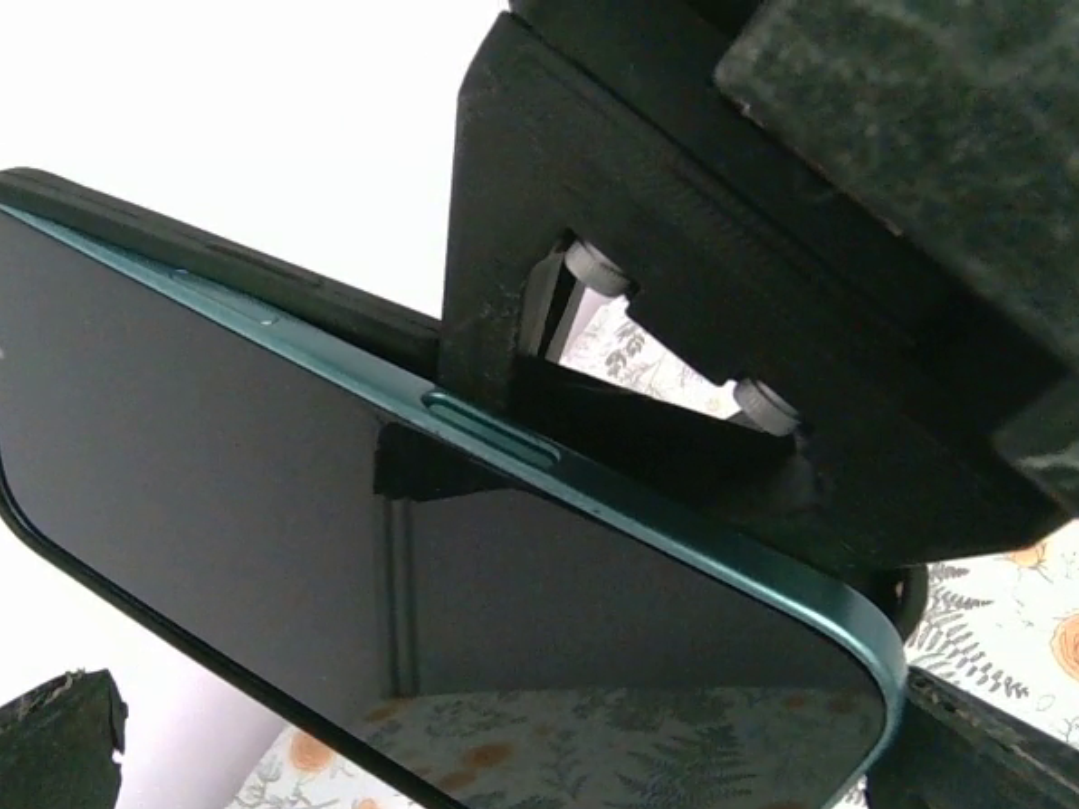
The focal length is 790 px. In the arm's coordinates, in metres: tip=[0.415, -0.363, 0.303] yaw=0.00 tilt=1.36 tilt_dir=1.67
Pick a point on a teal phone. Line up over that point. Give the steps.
Teal phone: at (391, 563)
Spot straight below the gripper: (554, 790)
Offset right in the image ≈ -0.009 m
Offset up in the image ≈ 0.018 m
Image right, in the arm's axes = (cos(yaw), sin(yaw)) = (cos(0.00), sin(0.00)) = (1.000, 0.000)
Image up, in the arm's axes = (-sin(yaw), cos(yaw)) = (0.000, 1.000)
Move = offset right × image right + offset up × image up = -0.009 × (1.000, 0.000) + 0.018 × (0.000, 1.000) = (-0.009, 0.018) m
Goal = tip + move = (0.415, -0.363) + (-0.009, 0.018) = (0.406, -0.345) m
Length of the move = √((-0.009)² + 0.018²) = 0.02012 m
Already lined up (within 0.02 m)? 0.02012 ≥ 0.02, so no
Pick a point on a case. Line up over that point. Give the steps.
Case: at (156, 225)
Spot straight below the gripper: (554, 790)
Offset right in the image ≈ -0.023 m
Offset up in the image ≈ 0.050 m
Image right, in the arm's axes = (cos(yaw), sin(yaw)) = (cos(0.00), sin(0.00)) = (1.000, 0.000)
Image up, in the arm's axes = (-sin(yaw), cos(yaw)) = (0.000, 1.000)
Move = offset right × image right + offset up × image up = -0.023 × (1.000, 0.000) + 0.050 × (0.000, 1.000) = (-0.023, 0.050) m
Goal = tip + move = (0.415, -0.363) + (-0.023, 0.050) = (0.392, -0.313) m
Length of the move = √((-0.023)² + 0.050²) = 0.055 m
Already lined up (within 0.02 m)? 0.055 ≥ 0.02, so no
